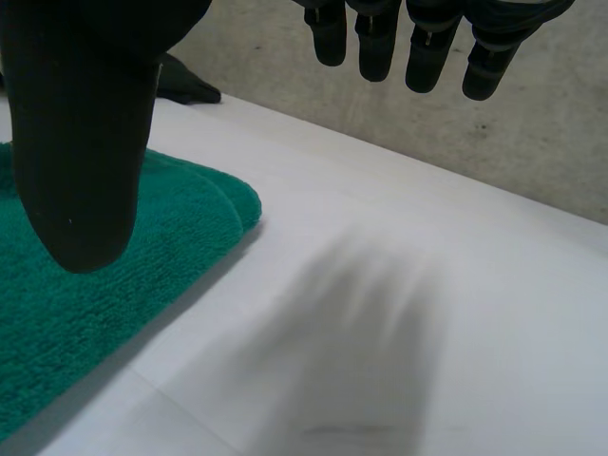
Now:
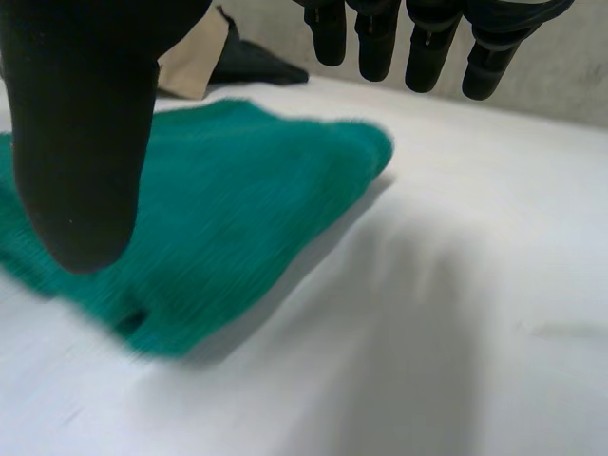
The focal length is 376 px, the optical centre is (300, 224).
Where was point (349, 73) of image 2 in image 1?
[265, 99]
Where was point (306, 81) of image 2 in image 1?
[217, 102]
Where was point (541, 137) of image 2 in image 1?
[427, 186]
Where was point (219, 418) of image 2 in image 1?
out of view
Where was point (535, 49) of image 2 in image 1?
[433, 101]
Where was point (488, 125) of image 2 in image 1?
[382, 170]
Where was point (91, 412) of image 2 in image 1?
out of view
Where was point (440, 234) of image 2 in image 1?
[269, 298]
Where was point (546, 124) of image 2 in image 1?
[439, 173]
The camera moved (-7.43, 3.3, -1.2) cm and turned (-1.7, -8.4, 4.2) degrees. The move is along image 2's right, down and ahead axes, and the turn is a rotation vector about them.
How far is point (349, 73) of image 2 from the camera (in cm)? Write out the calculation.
Same point in image 1: (265, 99)
Lens distortion: small
With the camera's turn undone = (265, 99) rotated by (1.7, 8.4, -4.2) degrees = (311, 88)
Parallax in x = 311 - 349 = -38 px
Pixels from centre = 311 - 300 = 11 px
Depth = (focal length · move right - pixels from centre · move ahead) / parallax = (376 · (-7.43) - 11 · (-1.2)) / (-38) = (-2793.68 - (-13.2)) / (-38) = -2780.48 / (-38) = 73.2 cm
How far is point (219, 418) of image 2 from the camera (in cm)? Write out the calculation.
Same point in image 1: out of view, so can't triangulate
Estimated depth ≈ 13.2 cm
